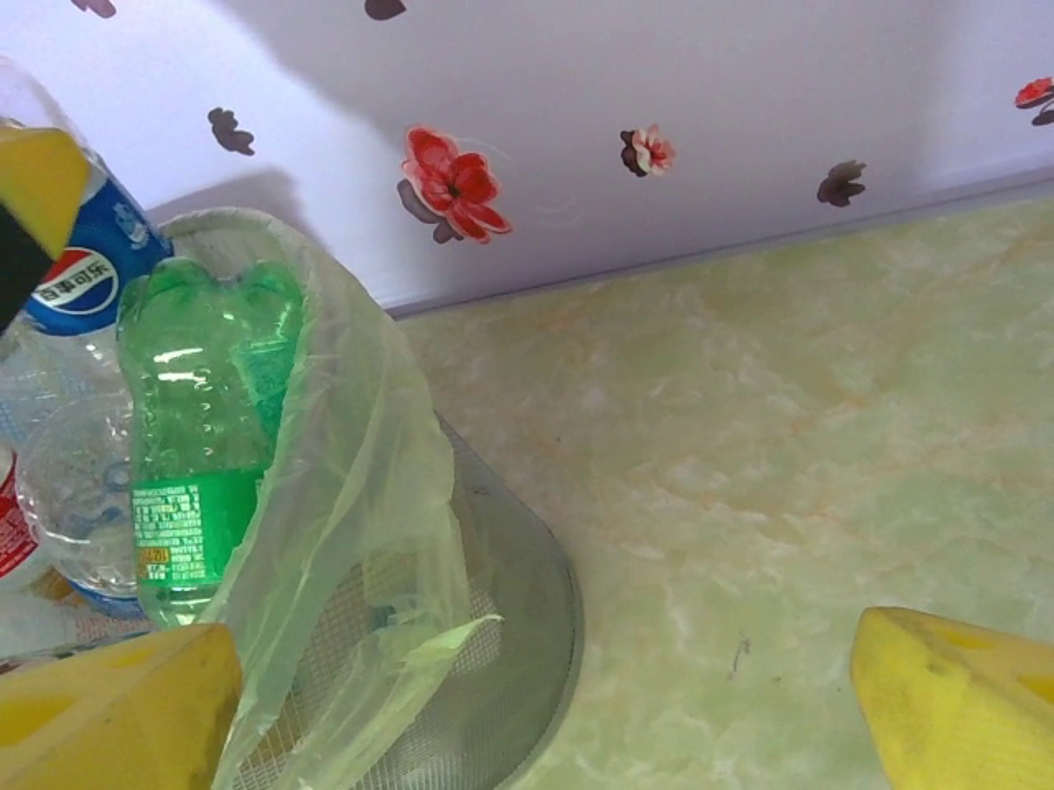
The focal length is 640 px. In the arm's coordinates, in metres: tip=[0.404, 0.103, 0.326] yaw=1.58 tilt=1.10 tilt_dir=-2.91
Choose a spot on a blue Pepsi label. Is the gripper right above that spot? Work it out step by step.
Blue Pepsi label: pixel (88, 272)
Spot straight below the gripper: (796, 788)
Gap right in the image ≈ -0.159 m
Gap up in the image ≈ 0.137 m
Image right, in the arm's axes = (cos(yaw), sin(yaw)) = (cos(1.58), sin(1.58)) = (-0.009, 1.000)
Image up, in the arm's axes = (-sin(yaw), cos(yaw)) = (-1.000, -0.009)
Move = gap right × image right + gap up × image up = -0.159 × (-0.009, 1.000) + 0.137 × (-1.000, -0.009) = (-0.136, -0.160) m
Target = tip + move = (0.404, 0.103) + (-0.136, -0.160) = (0.268, -0.057) m
Length of the move = √((-0.136)² + (-0.160)²) = 0.210 m
Lined up (within 0.02 m)? 0.210 ≥ 0.02, so no
